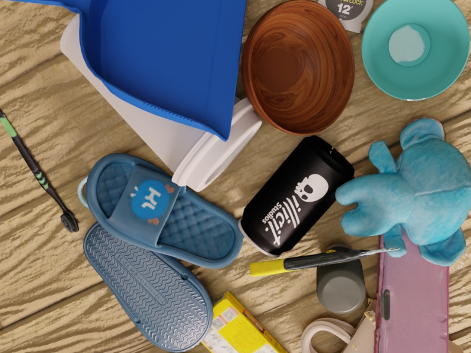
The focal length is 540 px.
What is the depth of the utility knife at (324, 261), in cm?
64.9
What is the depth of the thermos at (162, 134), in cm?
63.2
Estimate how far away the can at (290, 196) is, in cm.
67.8
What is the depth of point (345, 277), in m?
0.661
